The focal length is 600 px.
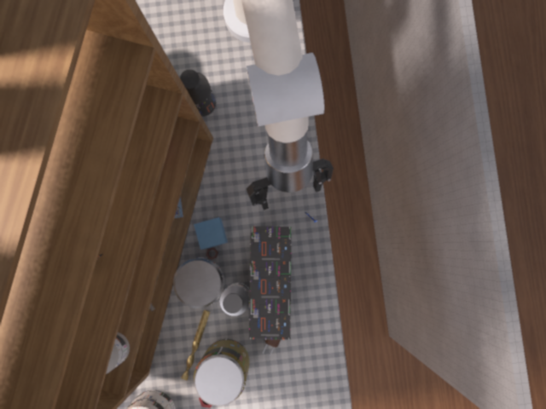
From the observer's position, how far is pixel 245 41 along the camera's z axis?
1.07 metres

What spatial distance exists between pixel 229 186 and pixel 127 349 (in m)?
0.34

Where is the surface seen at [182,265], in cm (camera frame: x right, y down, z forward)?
(-15.4, 10.4, 101.6)

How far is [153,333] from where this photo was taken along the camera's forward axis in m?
1.03

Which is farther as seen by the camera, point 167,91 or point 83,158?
point 167,91

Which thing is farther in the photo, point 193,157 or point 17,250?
point 193,157

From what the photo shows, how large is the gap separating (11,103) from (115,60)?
0.615 ft

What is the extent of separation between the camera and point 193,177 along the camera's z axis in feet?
3.44

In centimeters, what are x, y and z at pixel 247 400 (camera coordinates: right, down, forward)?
(-4.3, 33.9, 103.3)

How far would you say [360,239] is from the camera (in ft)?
6.45

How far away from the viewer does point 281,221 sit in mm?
1054

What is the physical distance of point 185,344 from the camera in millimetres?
1040

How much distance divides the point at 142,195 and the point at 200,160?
0.35 metres

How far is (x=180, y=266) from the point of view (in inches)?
40.05

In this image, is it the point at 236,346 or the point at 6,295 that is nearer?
the point at 6,295

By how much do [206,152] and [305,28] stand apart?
1.11 metres

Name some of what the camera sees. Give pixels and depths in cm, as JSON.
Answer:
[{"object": "box", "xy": [270, 283], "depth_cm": 82.6}]

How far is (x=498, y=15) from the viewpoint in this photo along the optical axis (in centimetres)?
201.5
